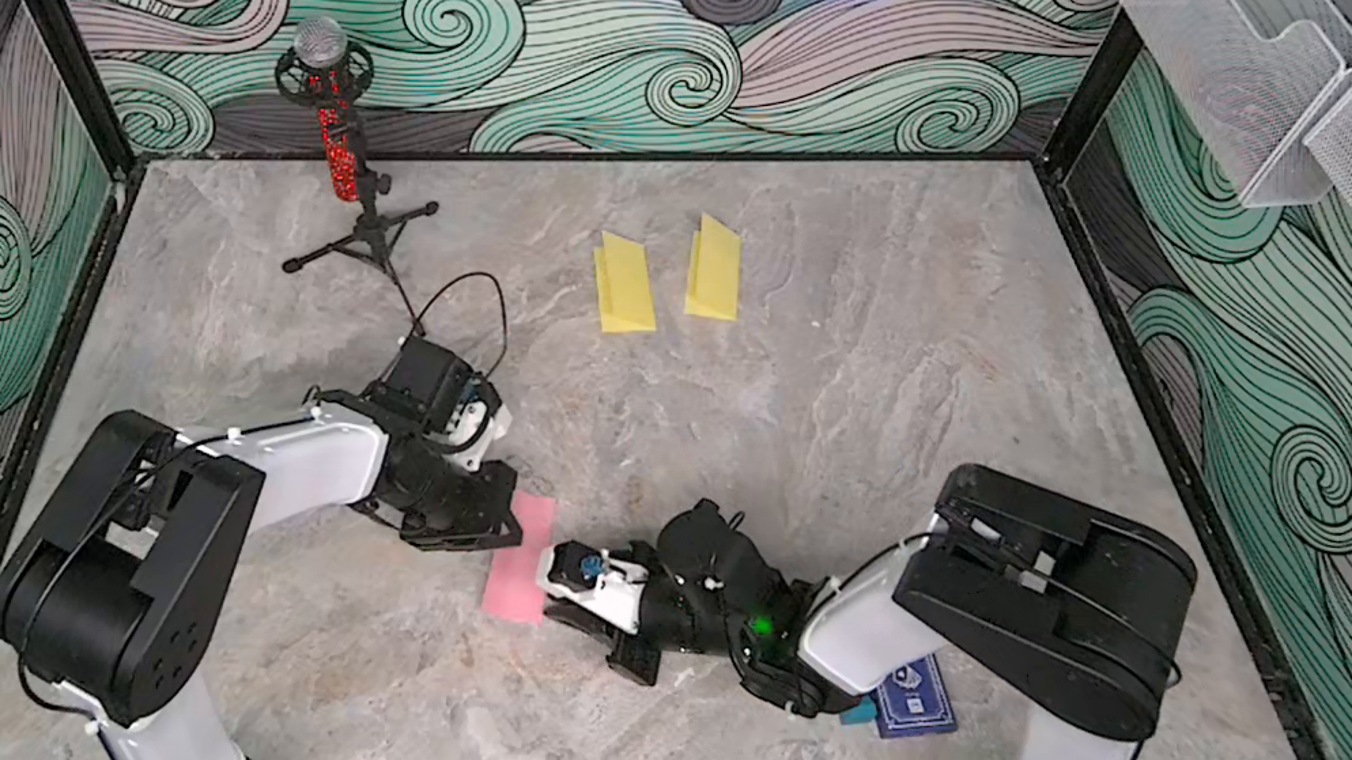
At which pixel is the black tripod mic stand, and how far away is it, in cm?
(336, 72), 97.7 cm
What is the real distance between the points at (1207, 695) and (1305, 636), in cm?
13.4
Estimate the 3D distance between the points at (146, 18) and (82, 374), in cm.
40.7
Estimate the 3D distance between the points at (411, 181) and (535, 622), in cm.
55.6
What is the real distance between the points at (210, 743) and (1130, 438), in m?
0.885
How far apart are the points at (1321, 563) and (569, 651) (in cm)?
66.2
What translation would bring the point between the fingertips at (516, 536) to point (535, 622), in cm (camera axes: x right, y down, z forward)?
1.8, 5.9, -5.3
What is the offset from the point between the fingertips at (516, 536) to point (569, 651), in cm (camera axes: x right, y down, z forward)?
4.8, 8.1, -6.1
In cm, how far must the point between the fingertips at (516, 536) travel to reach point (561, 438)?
11.4
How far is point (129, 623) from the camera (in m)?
0.467
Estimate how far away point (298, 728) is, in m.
0.816
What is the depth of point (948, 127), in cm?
125.7
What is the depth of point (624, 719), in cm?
81.9
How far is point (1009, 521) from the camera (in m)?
0.525
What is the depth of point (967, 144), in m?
1.270
